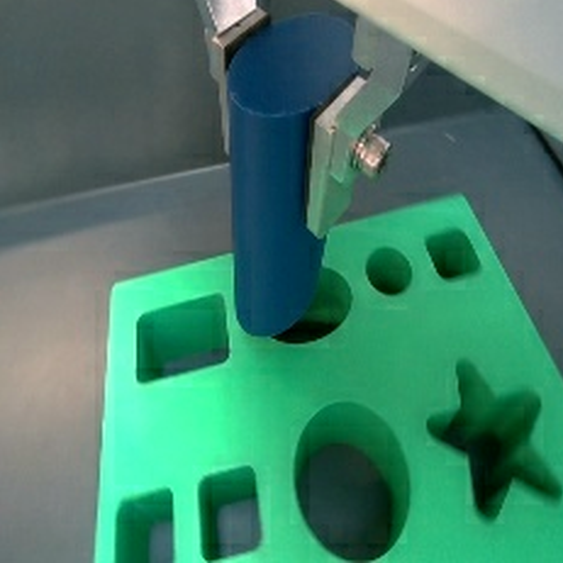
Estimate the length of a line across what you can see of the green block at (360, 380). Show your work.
Real size: about 23.3 cm
Edge pixels: (108, 380), (559, 380)
Apparent size = 559 - 108 = 451 px
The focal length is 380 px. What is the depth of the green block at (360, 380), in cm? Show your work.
Depth = focal length * real size / apparent size = 380 * 23.3 / 451 = 19.6 cm
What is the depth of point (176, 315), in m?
0.234
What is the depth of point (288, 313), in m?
0.177
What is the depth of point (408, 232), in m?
0.237
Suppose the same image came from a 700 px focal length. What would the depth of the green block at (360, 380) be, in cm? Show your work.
Depth = focal length * real size / apparent size = 700 * 23.3 / 451 = 36.2 cm
